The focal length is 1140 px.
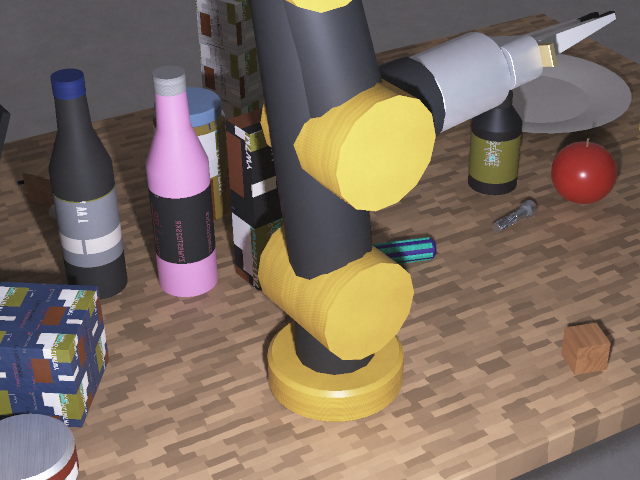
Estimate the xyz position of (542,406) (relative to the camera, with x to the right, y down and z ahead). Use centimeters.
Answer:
(19.4, 14.5, 99.5)

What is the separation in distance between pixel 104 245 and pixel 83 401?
184mm

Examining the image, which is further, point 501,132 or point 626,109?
point 626,109

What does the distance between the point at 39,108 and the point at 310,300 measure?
2373mm

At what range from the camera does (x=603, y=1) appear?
3.723 metres

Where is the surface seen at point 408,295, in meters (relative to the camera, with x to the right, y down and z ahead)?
(0.074, 0.047, 0.957)

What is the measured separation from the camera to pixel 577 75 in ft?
5.028

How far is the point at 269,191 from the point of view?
1094 mm

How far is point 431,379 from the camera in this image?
3.370ft

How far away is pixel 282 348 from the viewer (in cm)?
101.2

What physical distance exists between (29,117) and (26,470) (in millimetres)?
2326

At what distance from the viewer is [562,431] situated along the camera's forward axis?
0.968m

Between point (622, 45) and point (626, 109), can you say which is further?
point (622, 45)

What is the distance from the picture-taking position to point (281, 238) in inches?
37.98

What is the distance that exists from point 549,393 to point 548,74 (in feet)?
2.150

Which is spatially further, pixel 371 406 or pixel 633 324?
pixel 633 324

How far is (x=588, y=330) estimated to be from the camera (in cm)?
103.3
